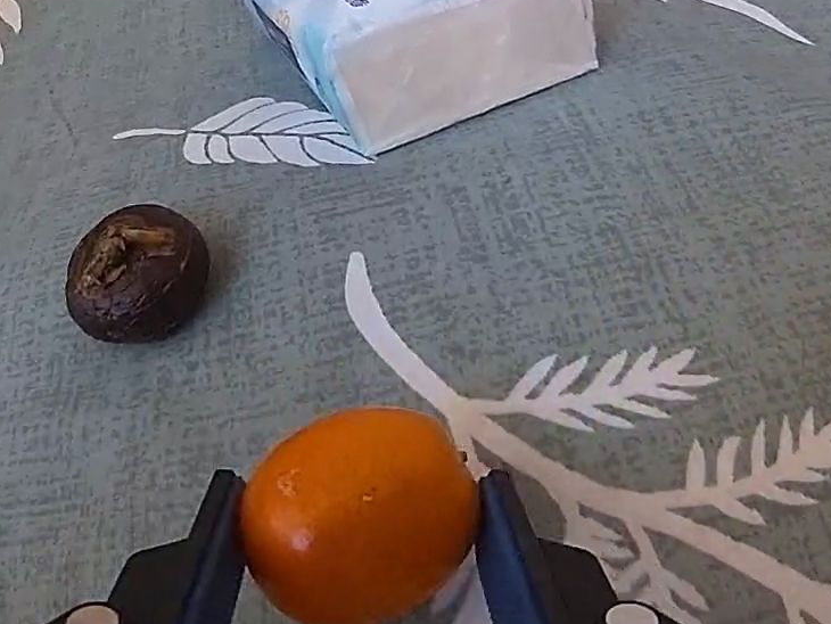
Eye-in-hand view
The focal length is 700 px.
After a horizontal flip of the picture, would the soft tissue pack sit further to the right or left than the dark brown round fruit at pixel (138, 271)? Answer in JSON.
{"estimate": "left"}
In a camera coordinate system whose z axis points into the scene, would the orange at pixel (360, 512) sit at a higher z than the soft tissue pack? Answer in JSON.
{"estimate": "no"}
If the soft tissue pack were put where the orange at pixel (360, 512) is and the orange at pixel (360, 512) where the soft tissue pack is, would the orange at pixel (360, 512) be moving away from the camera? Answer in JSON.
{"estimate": "yes"}
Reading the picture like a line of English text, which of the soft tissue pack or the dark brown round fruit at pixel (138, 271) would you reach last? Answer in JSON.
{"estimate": "the soft tissue pack"}
